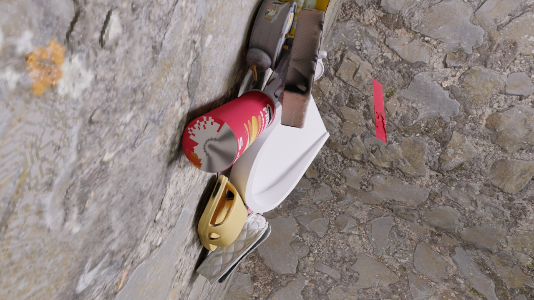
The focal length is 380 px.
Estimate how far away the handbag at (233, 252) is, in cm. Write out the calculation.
Edges: (205, 278), (265, 218)
Physical span across the view: about 20.8 cm
Span in pixels = sqrt((265 - 205)^2 + (278 - 218)^2) = 85 px
Distance from the camera = focal length * physical span / span in pixels = 380 * 20.8 / 85 = 93.0 cm
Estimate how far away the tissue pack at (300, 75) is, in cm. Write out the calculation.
Edges: (311, 9), (288, 126)
Physical span across the view: about 19.3 cm
Span in pixels = sqrt((311 - 288)^2 + (126 - 9)^2) = 119 px
Distance from the camera = focal length * physical span / span in pixels = 380 * 19.3 / 119 = 61.6 cm
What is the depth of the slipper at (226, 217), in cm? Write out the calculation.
Edges: (235, 187), (207, 249)
Physical span across the view: about 13.7 cm
Span in pixels = sqrt((235 - 207)^2 + (249 - 187)^2) = 68 px
Distance from the camera = focal length * physical span / span in pixels = 380 * 13.7 / 68 = 76.6 cm
